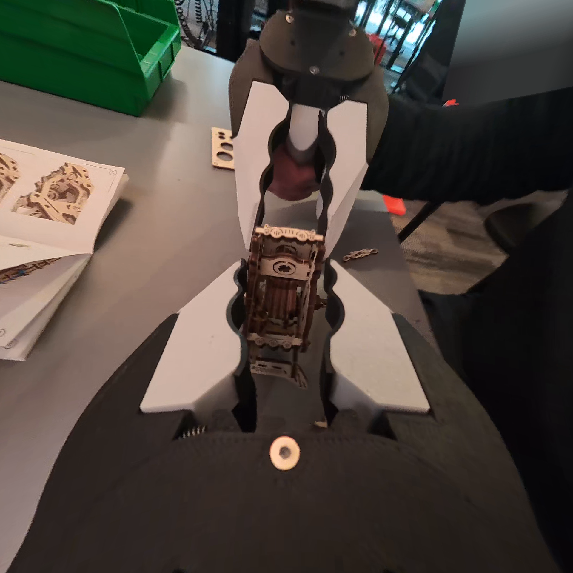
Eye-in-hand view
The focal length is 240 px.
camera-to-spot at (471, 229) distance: 187.5 centimetres
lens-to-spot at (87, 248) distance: 19.7 centimetres
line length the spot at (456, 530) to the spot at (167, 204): 28.7 centimetres
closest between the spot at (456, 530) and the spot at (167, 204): the spot at (456, 530)
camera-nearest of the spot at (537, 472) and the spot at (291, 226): the spot at (537, 472)
